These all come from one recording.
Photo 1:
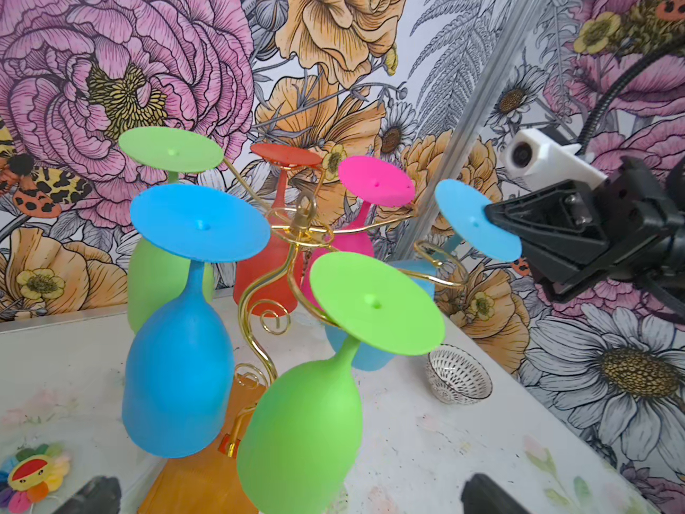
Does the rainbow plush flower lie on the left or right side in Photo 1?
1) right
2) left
2
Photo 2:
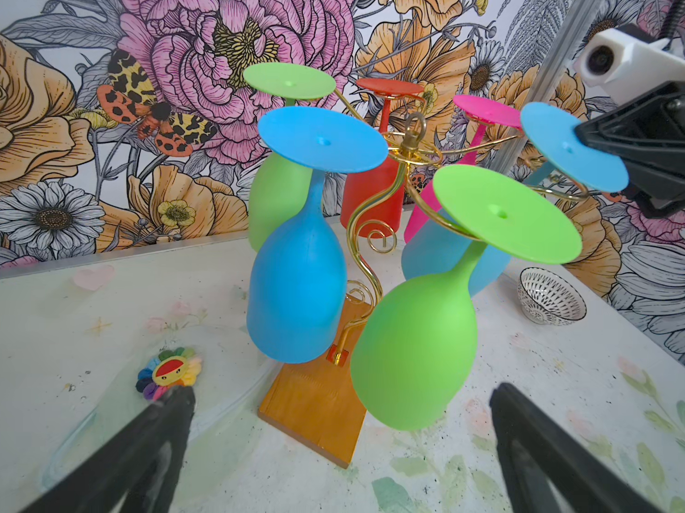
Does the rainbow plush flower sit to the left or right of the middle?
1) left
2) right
1
